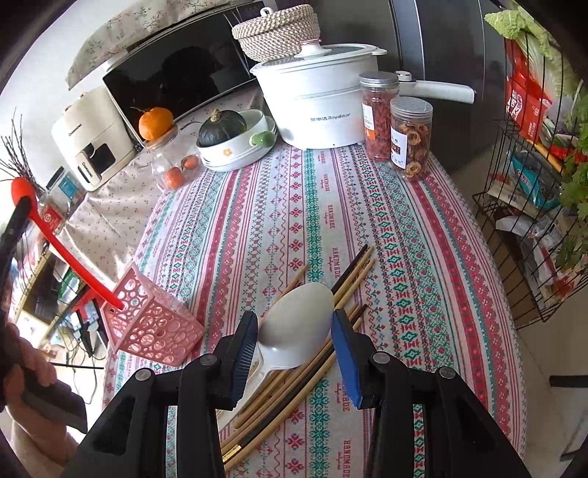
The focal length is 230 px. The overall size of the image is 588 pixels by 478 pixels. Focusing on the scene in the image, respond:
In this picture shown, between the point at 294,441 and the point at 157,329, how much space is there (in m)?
0.17

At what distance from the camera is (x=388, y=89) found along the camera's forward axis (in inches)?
8.78

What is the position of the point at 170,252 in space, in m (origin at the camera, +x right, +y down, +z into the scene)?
(-0.211, -0.010, 0.342)

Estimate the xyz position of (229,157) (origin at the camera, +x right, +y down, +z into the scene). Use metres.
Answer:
(-0.122, -0.185, 0.376)

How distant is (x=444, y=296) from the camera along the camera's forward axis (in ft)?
0.65

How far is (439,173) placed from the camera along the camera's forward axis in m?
0.29

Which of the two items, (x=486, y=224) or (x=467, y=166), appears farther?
(x=467, y=166)

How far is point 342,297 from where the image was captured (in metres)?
0.23

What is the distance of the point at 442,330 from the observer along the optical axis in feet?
0.60

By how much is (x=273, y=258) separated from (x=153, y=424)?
0.25m

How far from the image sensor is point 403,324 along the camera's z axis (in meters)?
0.20

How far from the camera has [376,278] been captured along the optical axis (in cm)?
23.5

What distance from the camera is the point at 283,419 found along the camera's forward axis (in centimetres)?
17.7

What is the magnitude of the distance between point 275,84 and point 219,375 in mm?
378

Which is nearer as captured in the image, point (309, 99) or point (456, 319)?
point (456, 319)

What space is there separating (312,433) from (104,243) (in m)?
0.80
